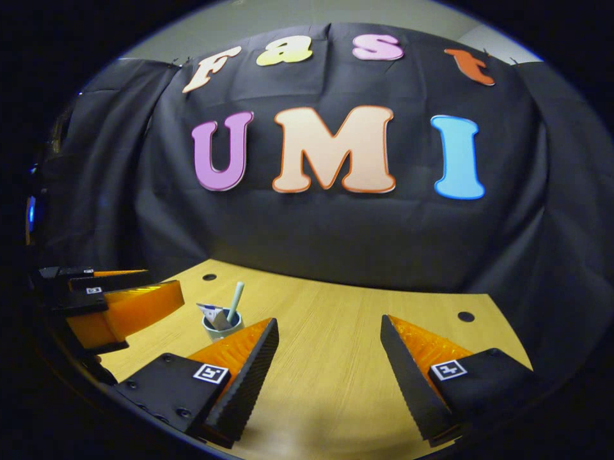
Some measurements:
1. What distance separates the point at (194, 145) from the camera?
~71.4 centimetres
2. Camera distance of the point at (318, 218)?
~67.0 centimetres
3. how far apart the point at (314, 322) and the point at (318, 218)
~36.8 centimetres
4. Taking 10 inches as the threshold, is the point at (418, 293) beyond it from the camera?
yes
